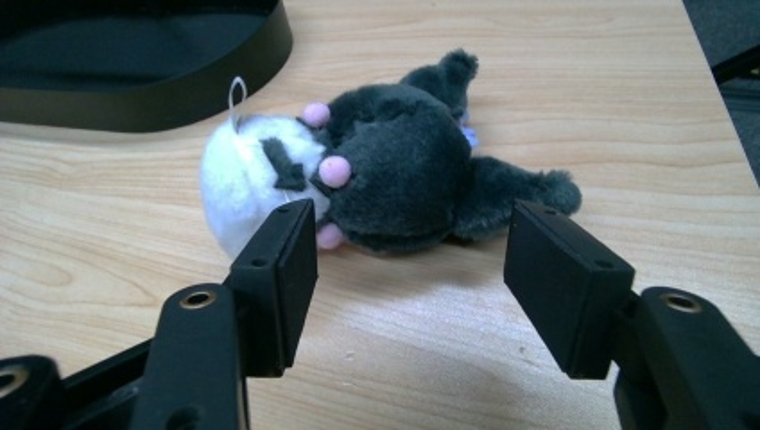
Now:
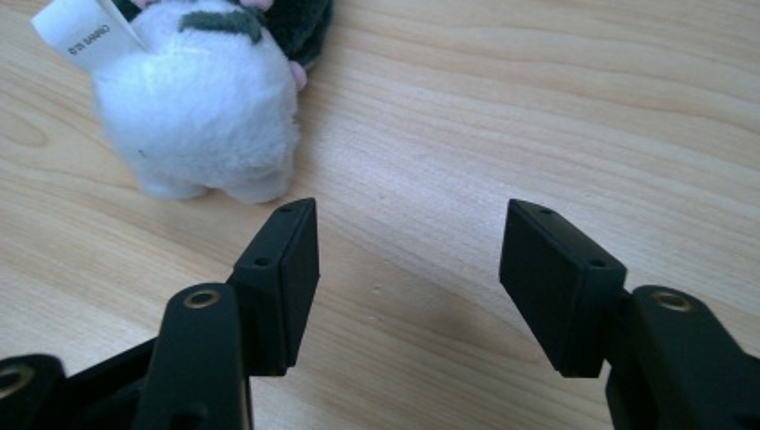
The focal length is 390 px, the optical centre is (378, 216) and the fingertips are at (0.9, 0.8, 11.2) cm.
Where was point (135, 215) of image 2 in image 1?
[138, 327]
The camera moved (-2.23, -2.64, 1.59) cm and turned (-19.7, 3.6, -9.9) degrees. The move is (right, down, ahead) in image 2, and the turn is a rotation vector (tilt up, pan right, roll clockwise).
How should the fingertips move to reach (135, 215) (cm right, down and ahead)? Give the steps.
Same point in image 1: (138, 327)
Lens distortion: small
With the camera's turn undone = (138, 327) rotated by (19.7, -3.6, 9.9) degrees = (104, 147)
Disparity in y = 147 - 215 = -68 px
Pixels from centre = 147 - 216 = -69 px
Depth = (focal length * move down - pixels from centre * move ahead) / disparity = (390 * (-2.64) - (-69) * 1.59) / (-68) = (-1029.6 - (-109.71)) / (-68) = -919.89 / (-68) = 13.5 cm
Right of the camera = (x - centre x) * depth / focal length = (135 - 378) * 13.5 / 390 = -8.4 cm
Down from the camera = (y - centre y) * depth / focal length = (215 - 216) * 13.5 / 390 = 0.0 cm
From the fingertips = (right, down, depth) - fingertips = (-8.4, 0.0, 13.5) - (0.9, 0.8, 11.2) = (-9.3, -0.8, 2.3) cm
Between the fingers? no
